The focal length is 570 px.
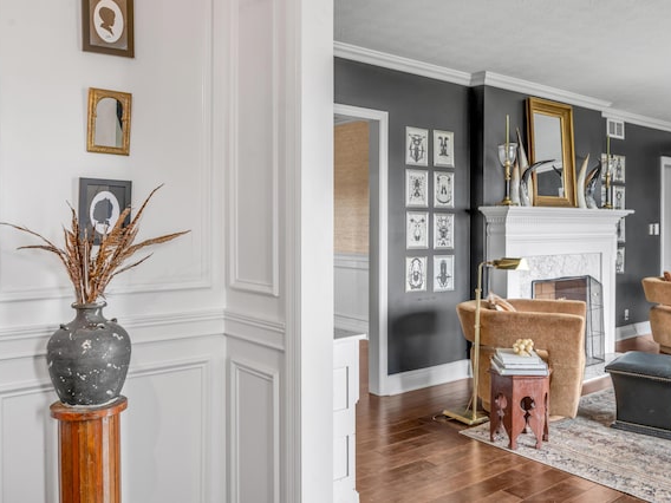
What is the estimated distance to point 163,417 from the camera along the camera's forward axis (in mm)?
2370

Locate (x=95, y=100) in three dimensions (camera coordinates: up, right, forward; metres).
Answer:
(0.57, -0.91, 2.19)

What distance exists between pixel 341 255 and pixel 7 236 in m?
5.20

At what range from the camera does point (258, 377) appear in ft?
7.47

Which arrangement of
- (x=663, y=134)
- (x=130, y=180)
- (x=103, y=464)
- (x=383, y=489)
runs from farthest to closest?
1. (x=663, y=134)
2. (x=383, y=489)
3. (x=130, y=180)
4. (x=103, y=464)

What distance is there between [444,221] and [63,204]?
11.5 feet

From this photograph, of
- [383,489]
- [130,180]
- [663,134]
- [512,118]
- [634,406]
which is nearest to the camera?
[130,180]

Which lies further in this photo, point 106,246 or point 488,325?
point 488,325

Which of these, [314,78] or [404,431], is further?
[404,431]

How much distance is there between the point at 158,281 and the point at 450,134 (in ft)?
11.2

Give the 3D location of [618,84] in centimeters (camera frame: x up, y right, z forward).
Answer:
(158, 268, 541)

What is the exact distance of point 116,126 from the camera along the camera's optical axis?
2243mm

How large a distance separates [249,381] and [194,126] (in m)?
1.09

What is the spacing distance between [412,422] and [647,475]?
4.83 feet

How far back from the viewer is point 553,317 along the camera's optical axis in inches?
147

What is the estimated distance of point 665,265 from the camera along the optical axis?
8013 mm

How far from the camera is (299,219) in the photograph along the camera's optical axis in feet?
6.66

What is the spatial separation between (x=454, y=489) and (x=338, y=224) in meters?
4.52

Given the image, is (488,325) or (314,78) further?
(488,325)

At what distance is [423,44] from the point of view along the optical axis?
4227 millimetres

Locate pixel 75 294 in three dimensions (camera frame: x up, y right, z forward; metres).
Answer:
(-0.16, -0.98, 2.16)

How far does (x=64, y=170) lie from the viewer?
7.03 feet

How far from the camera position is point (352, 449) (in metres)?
2.68
